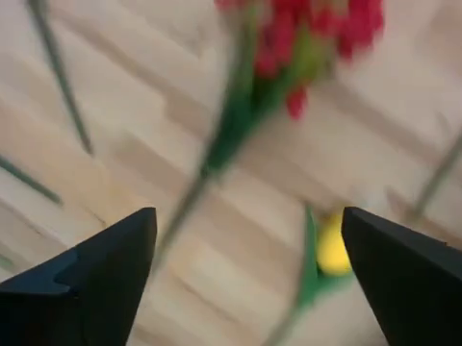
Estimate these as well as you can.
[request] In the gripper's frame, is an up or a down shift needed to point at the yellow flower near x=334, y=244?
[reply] down
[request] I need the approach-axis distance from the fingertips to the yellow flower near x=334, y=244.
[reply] 108 millimeters
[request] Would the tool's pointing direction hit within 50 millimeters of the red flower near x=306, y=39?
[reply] no
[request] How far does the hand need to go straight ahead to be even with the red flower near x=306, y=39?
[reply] 114 millimeters
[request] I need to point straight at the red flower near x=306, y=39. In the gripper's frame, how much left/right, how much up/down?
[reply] right: 38 millimeters, then up: 63 millimeters
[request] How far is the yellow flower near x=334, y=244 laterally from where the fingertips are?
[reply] right: 71 millimeters
